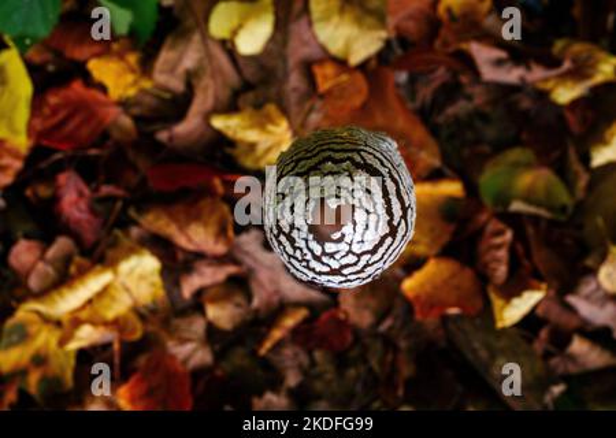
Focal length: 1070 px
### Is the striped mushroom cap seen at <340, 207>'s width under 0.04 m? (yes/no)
No

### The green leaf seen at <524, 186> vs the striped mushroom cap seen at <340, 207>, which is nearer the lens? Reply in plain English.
When the green leaf seen at <524, 186> and the striped mushroom cap seen at <340, 207> are compared by distance to the camera, the closer is the striped mushroom cap.

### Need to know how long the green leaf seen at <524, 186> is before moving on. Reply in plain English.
The longest measurement of the green leaf seen at <524, 186> is around 0.049 m.

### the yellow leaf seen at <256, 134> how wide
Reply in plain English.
The yellow leaf seen at <256, 134> measures 0.032 m across.

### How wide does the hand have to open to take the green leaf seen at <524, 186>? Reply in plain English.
Edge to edge, the green leaf seen at <524, 186> spans 0.030 m.

